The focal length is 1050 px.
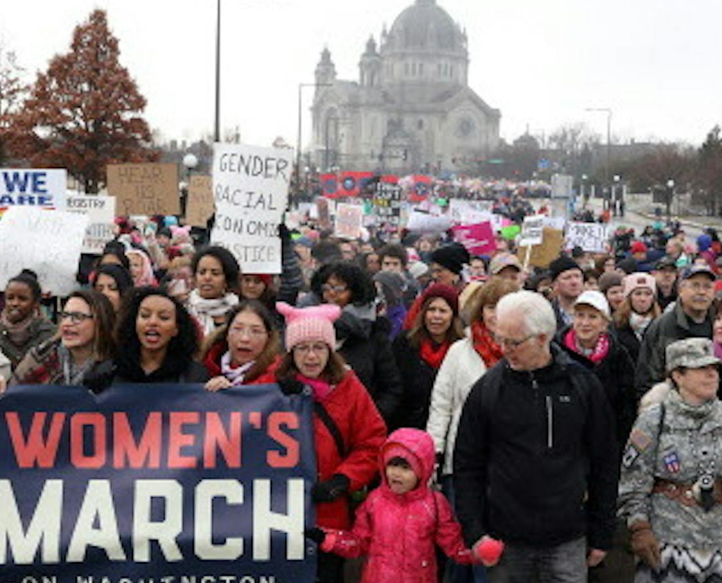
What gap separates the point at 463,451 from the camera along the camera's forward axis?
4237mm

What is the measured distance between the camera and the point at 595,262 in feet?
41.0

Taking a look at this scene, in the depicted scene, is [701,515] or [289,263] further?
[289,263]

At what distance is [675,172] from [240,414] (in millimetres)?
59365

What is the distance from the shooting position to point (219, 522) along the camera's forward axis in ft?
14.0

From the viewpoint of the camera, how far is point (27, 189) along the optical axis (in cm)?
966

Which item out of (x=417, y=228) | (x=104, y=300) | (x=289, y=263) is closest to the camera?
(x=104, y=300)

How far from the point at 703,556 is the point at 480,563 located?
95 centimetres

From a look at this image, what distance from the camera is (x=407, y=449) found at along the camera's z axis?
166 inches

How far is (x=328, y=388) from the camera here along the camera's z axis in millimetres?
4443

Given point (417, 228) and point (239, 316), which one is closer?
point (239, 316)

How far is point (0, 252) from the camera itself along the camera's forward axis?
7.03m

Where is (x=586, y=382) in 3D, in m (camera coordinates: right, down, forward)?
(0.90, 0.37, 4.17)

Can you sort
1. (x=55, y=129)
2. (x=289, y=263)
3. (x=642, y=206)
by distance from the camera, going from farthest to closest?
1. (x=642, y=206)
2. (x=55, y=129)
3. (x=289, y=263)

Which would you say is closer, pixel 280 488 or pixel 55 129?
pixel 280 488

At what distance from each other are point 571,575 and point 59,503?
2080 mm

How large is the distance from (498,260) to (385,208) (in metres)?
18.2

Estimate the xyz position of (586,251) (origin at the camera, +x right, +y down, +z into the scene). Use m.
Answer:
(3.21, -0.58, 14.88)

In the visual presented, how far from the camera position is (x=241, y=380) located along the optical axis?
475 cm

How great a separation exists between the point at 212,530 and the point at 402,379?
1758 mm

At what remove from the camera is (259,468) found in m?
4.33

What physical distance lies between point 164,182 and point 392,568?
8836mm

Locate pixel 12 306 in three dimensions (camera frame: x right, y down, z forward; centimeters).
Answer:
(-192, 8, 581)
